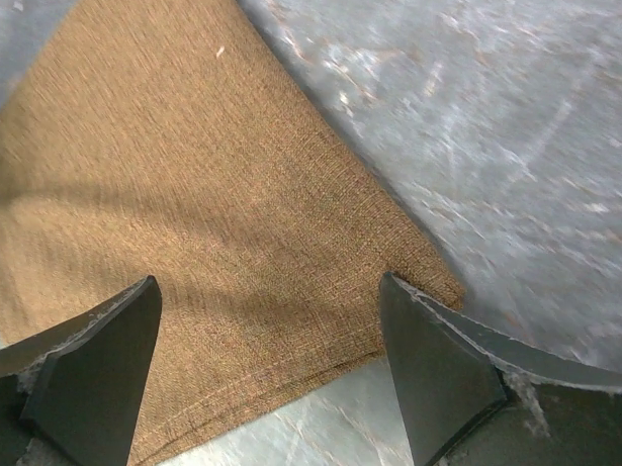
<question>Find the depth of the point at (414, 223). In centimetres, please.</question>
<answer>15.5 centimetres.</answer>
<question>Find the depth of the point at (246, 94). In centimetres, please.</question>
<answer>18.8 centimetres.</answer>
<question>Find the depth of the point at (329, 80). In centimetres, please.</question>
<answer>17.6 centimetres.</answer>
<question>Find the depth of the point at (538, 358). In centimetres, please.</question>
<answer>8.5 centimetres.</answer>
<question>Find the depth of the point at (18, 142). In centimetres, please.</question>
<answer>25.6 centimetres.</answer>
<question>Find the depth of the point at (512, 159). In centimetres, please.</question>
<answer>14.5 centimetres.</answer>
